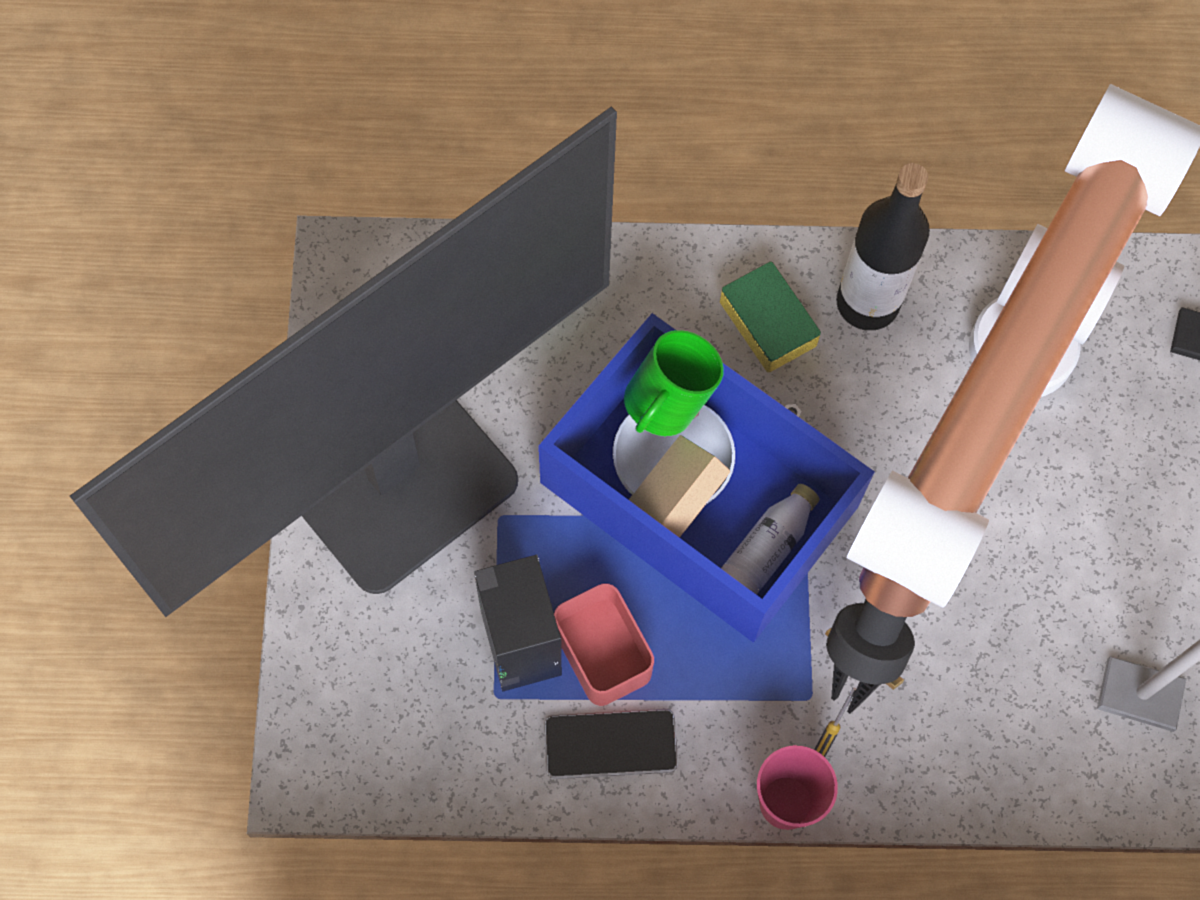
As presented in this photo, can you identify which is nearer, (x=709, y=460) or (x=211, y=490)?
(x=211, y=490)

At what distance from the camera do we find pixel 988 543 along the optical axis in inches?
80.15

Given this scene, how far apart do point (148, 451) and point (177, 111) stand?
157.0 centimetres

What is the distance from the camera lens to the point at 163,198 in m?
2.90

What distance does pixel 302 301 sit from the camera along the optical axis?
212.7 cm

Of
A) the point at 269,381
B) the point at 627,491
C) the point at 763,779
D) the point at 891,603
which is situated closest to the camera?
the point at 269,381

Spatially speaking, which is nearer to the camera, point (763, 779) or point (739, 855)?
point (763, 779)

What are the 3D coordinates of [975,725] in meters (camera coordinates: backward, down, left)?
(-1.963, 0.298, -0.407)

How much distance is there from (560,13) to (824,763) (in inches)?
63.53

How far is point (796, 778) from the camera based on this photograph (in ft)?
6.33

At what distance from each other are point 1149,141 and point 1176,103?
4.486ft

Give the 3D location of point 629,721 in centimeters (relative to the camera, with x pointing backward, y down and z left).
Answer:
(-195.1, 29.2, -3.2)

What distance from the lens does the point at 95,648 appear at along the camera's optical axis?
104.14 inches

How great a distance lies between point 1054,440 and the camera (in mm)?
2080

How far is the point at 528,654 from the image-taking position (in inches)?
72.70

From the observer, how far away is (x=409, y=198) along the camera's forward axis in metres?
2.91

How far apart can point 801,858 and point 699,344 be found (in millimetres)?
939
